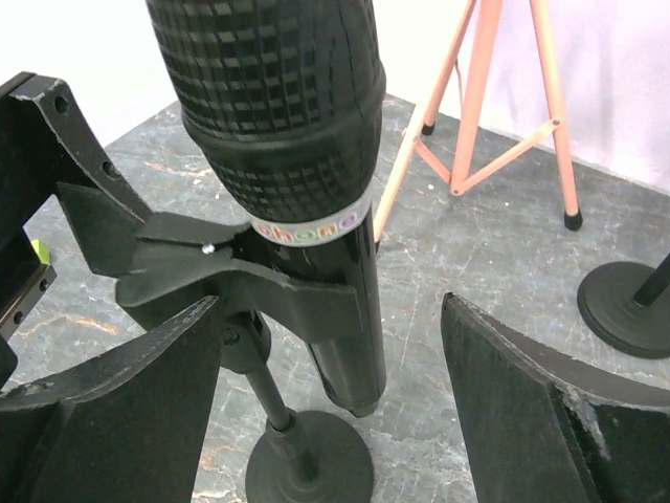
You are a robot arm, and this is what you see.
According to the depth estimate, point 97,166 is 20 centimeters from the camera.
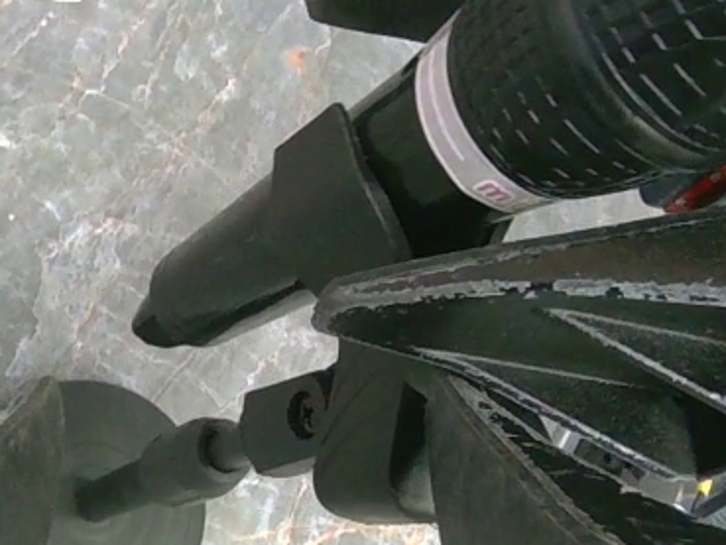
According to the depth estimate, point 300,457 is 19 centimeters from the camera.
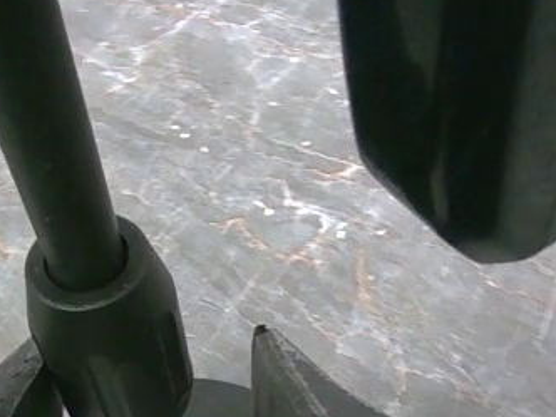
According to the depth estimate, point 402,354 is 26 centimeters from the camera.
